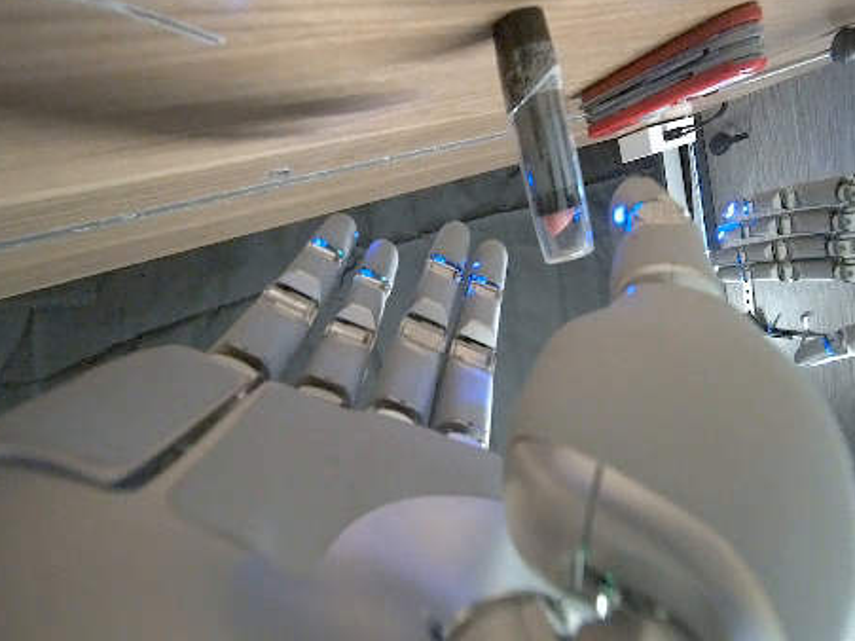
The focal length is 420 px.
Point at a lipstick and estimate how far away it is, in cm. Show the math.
Location: (546, 133)
Endpoints: (518, 140), (570, 129)
Apparent span = sqrt((570 - 518)^2 + (140 - 129)^2) = 53 px
True span: about 1.8 cm
Distance from the camera = focal length * true span / apparent span = 420 * 1.8 / 53 = 14.3 cm
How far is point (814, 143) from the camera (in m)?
1.55
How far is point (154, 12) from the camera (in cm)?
8.5
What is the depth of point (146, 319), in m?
0.52
